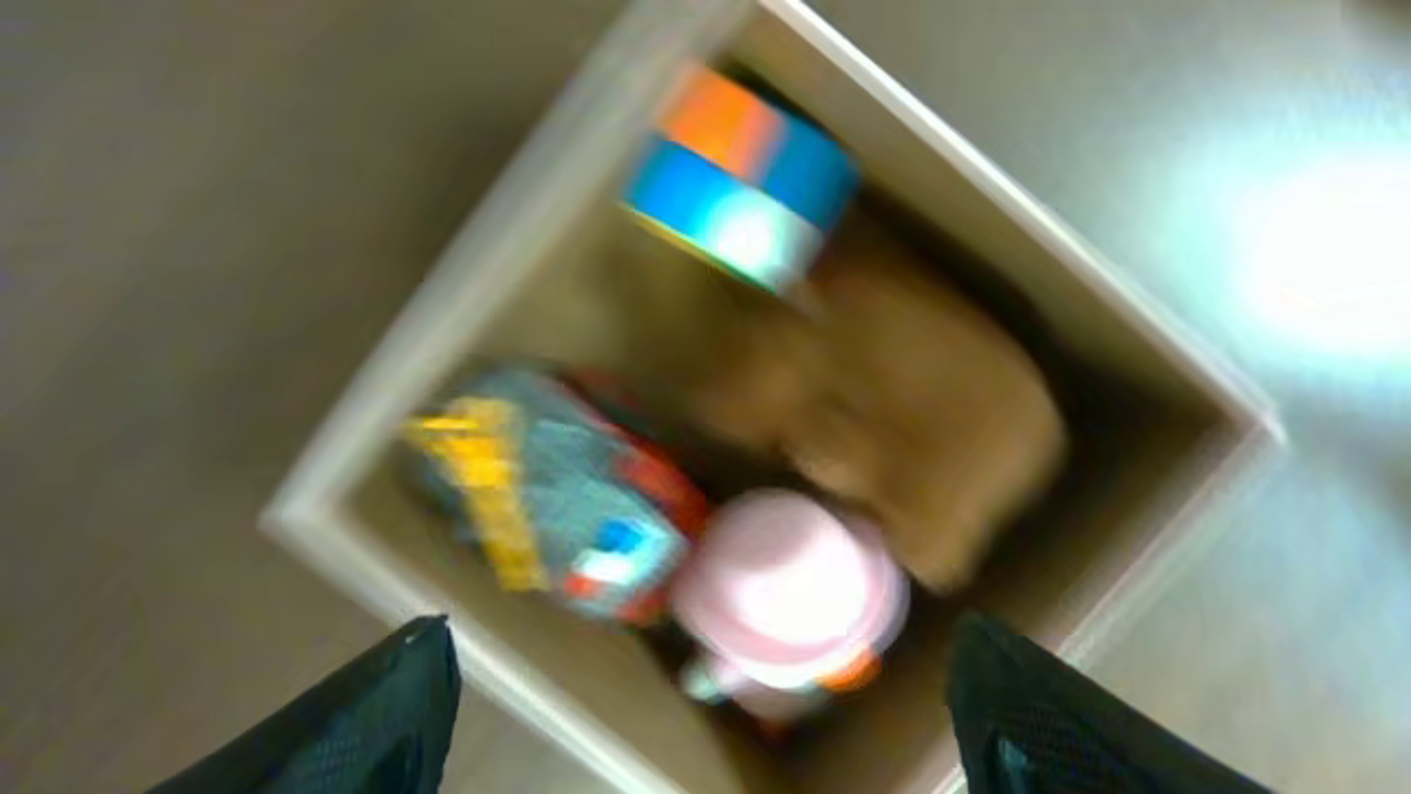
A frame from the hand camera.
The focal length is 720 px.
Prompt: Please check if the stuffed animal at pixel (878, 384)'s width goes beyond 2 in. Answer yes or no.
Response: yes

Prompt: depth from camera for the stuffed animal at pixel (878, 384)
I need it in inches.
Response: 8.4

